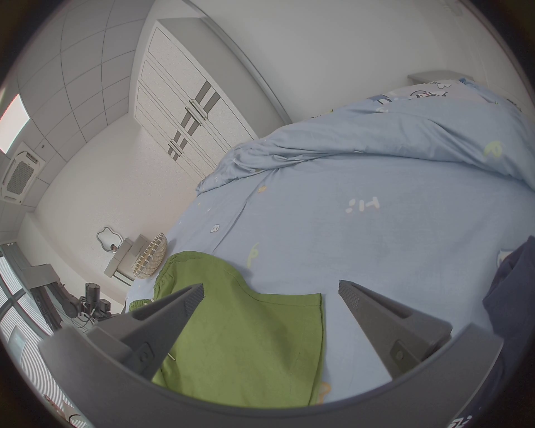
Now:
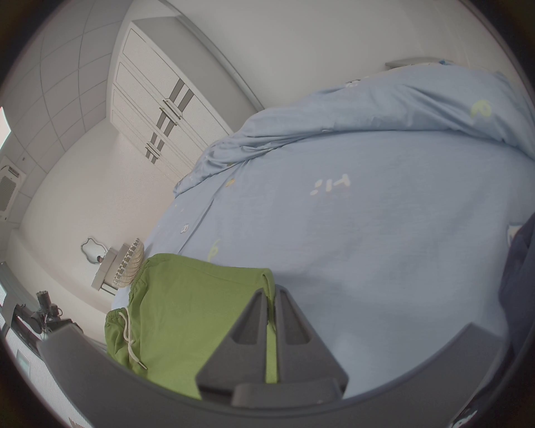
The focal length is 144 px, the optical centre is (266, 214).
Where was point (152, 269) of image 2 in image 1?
[179, 264]
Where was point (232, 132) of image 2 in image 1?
[257, 137]
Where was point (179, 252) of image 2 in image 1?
[213, 251]
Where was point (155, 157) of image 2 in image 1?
[177, 155]
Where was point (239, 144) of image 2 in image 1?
[270, 152]
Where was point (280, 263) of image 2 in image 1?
[321, 267]
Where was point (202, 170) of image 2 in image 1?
[228, 172]
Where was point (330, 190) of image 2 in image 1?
[362, 210]
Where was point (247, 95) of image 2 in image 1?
[271, 100]
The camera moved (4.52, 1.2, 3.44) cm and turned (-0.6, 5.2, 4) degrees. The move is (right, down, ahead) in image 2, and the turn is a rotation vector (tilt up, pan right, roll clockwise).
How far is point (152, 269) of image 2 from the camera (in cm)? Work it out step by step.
In image 1: (179, 264)
Lens distortion: too large to triangulate
Depth by eye: about 32.1 cm
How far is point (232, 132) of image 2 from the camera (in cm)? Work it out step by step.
In image 1: (257, 137)
Lens distortion: too large to triangulate
Depth by eye: about 100.5 cm
